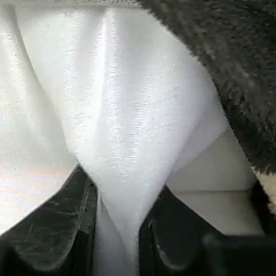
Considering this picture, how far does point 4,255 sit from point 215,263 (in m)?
0.018

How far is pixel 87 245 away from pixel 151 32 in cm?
6.6

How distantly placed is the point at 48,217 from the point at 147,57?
56 mm

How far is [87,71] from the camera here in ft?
0.424

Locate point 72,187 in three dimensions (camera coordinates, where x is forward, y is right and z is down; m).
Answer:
(0.111, -0.016, 0.012)

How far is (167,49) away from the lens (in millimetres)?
128

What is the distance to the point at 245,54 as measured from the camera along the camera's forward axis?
120 millimetres

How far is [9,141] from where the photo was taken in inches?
6.05

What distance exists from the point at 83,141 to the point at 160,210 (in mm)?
38

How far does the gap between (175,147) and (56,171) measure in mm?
49

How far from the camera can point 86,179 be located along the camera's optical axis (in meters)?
0.117

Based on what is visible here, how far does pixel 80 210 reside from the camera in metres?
0.096

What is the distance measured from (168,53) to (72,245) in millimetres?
70

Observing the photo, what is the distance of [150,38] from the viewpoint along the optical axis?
0.420ft

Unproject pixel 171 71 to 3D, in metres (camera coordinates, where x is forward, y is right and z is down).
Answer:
(0.126, 0.009, -0.019)

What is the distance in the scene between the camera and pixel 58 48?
0.443 ft

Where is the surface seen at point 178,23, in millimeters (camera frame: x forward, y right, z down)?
(115, 10, -30)

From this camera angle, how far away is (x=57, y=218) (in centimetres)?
9.2
